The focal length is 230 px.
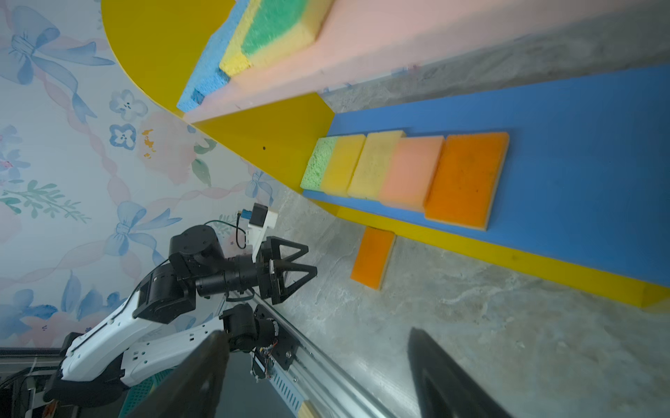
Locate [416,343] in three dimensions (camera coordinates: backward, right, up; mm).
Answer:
(-92, 39, -49)

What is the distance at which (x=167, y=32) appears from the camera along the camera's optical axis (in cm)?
32.9

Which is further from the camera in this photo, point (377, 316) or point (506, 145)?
point (377, 316)

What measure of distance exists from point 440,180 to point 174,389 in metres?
0.330

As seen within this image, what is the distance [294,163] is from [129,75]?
0.948ft

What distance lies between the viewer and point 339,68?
4.76 inches

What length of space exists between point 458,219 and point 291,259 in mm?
326

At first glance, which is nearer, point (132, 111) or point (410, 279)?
point (410, 279)

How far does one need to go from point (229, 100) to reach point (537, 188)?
1.101 ft

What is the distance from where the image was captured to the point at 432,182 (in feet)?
1.037

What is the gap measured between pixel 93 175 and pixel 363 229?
66.4 cm

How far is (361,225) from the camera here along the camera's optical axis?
0.573 metres

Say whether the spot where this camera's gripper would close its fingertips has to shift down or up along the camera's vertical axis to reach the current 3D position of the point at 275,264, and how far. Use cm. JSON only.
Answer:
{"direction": "down", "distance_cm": 3.3}

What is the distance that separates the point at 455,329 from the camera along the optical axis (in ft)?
1.243

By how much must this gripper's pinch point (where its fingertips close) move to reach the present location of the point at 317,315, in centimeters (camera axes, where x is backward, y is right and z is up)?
(-47.0, 0.0, -18.9)

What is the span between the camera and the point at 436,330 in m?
0.395

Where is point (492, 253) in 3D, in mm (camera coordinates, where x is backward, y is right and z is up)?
(-373, 279, -66)

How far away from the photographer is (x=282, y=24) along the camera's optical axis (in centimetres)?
14.3

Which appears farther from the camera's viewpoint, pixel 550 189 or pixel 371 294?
pixel 371 294

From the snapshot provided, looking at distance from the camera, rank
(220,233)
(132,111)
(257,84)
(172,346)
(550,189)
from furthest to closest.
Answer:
(220,233) → (132,111) → (172,346) → (550,189) → (257,84)

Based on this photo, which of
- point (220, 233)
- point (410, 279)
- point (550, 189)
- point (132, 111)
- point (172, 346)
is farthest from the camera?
point (220, 233)

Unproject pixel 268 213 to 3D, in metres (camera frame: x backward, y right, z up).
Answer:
(-0.405, -0.084, -0.007)

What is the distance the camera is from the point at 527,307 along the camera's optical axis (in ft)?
1.094

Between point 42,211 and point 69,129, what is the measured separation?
0.602ft

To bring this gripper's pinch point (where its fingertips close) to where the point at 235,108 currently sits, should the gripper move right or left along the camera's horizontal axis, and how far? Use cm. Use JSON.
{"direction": "left", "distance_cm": 7.8}

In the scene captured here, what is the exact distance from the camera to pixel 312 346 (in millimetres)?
544

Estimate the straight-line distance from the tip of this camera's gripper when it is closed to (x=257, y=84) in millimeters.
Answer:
174
